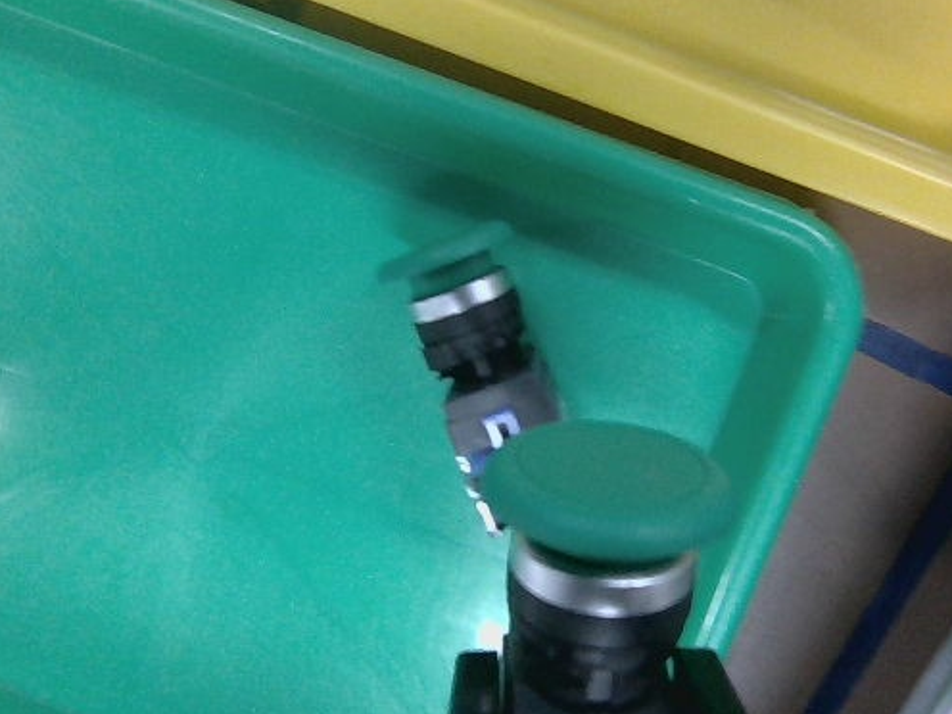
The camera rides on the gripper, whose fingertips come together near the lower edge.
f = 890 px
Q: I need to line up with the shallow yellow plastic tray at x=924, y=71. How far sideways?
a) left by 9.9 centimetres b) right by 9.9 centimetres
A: b
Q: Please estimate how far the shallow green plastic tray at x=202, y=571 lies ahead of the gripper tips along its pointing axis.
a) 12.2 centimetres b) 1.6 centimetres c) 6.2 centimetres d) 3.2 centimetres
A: a
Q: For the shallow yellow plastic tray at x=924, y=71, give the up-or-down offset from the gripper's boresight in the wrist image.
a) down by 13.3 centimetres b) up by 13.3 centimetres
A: b
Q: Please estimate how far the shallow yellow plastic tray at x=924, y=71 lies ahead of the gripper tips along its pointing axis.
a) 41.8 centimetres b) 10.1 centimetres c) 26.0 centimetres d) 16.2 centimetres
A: b
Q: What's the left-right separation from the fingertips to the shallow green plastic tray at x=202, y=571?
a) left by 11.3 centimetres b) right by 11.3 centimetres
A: a
